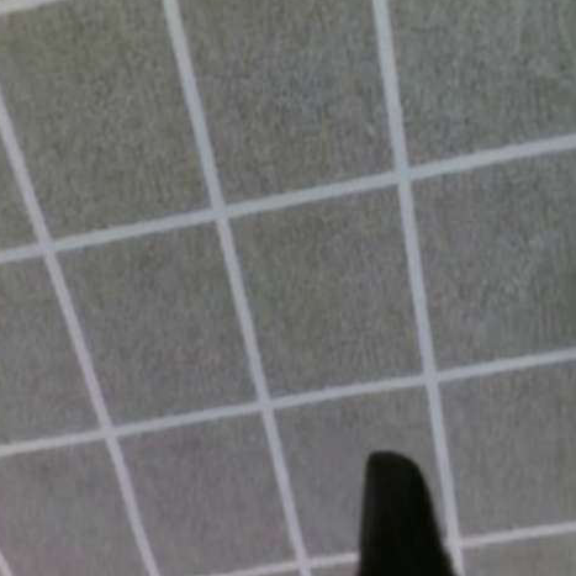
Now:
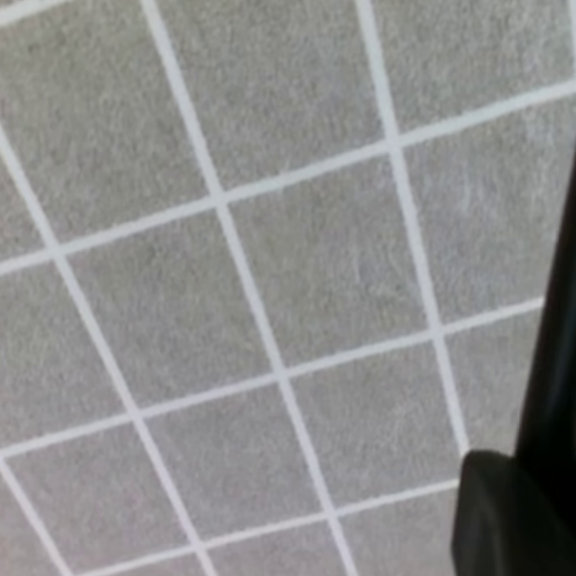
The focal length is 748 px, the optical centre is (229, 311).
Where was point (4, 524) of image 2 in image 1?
[39, 350]
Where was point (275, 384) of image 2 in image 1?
[394, 189]
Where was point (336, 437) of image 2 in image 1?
[454, 272]
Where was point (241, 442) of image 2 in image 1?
[339, 266]
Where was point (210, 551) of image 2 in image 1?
[276, 417]
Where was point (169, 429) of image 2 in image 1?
[256, 239]
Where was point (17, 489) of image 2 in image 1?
[63, 302]
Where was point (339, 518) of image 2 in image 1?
[438, 388]
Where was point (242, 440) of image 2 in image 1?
[341, 265]
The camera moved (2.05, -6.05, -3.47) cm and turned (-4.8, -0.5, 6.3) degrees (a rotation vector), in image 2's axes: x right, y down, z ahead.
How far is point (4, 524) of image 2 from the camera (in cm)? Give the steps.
Same point in image 1: (39, 350)
Lens distortion: small
With the camera's turn undone = (39, 350) rotated by (4.8, 0.5, -6.3) degrees = (48, 308)
Shift in y = 308 - 524 = -216 px
Pixels from centre = 308 - 311 = -3 px
Depth = (focal length × move down - pixels from centre × move ahead) / shift = (748 × (-6.05) - (-3) × (-3.47)) / (-216) = (-4525.4 - 10.41) / (-216) = -4535.81 / (-216) = 21.0 cm
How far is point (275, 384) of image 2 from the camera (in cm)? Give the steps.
Same point in image 1: (394, 189)
Lens distortion: small
With the camera's turn undone = (394, 189) rotated by (4.8, 0.5, -6.3) degrees = (386, 105)
Shift in y = 105 - 384 = -279 px
Pixels from centre = 105 - 311 = -206 px
Depth = (focal length × move down - pixels from centre × move ahead) / shift = (748 × (-6.05) - (-206) × (-3.47)) / (-279) = (-4525.4 - 714.82) / (-279) = -5240.22 / (-279) = 18.8 cm
